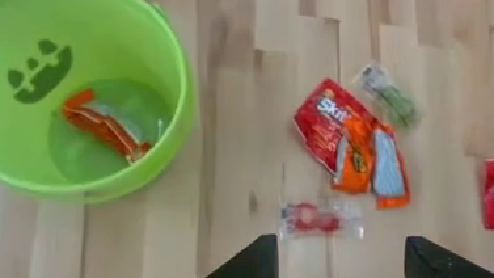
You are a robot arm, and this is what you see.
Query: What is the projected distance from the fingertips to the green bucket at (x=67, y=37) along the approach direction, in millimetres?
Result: 248 mm.
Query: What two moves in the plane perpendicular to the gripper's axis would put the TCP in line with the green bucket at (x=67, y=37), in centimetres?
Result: Left by 19.6 cm and up by 4.8 cm.
